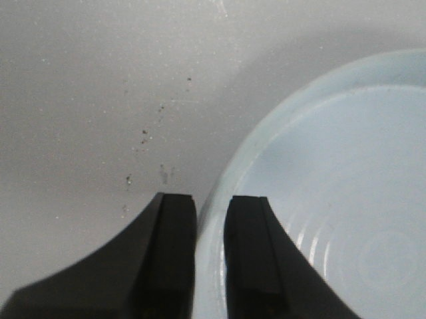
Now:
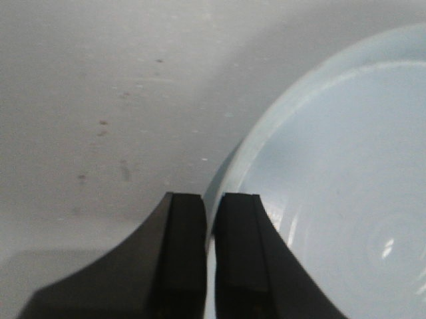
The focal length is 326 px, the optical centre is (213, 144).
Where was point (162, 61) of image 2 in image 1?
[192, 78]
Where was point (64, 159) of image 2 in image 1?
[111, 164]
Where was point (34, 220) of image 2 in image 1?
[86, 216]
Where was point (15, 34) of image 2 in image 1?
[72, 61]
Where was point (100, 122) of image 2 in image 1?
[140, 132]
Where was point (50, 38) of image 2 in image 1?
[100, 64]
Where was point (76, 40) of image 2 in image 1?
[121, 64]
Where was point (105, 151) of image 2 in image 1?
[145, 156]
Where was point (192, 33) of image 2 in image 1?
[216, 54]
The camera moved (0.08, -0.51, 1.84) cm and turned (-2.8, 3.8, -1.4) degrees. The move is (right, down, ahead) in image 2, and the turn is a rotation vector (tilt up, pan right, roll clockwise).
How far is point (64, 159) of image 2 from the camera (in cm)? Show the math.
Same point in image 1: (111, 164)
Lens distortion: small
Without the rotation = (111, 164) rotated by (2.8, -3.8, 1.4) degrees = (87, 146)
Disparity in x = 87 - 64 = 23 px
Pixels from centre = 87 - 213 = -126 px
Depth = (focal length * move right - pixels from centre * move ahead) / disparity = (326 * 0.08 - (-126) * 1.84) / 23 = (26.08 - (-231.84)) / 23 = 257.92 / 23 = 11.2 cm
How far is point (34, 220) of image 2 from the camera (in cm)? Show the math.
Same point in image 1: (86, 216)
Lens distortion: small
Without the rotation = (86, 216) rotated by (2.8, -3.8, 1.4) degrees = (60, 198)
Disparity in x = 60 - 34 = 26 px
Pixels from centre = 60 - 213 = -153 px
Depth = (focal length * move right - pixels from centre * move ahead) / disparity = (326 * 0.08 - (-153) * 1.84) / 26 = (26.08 - (-281.52)) / 26 = 307.6 / 26 = 11.8 cm
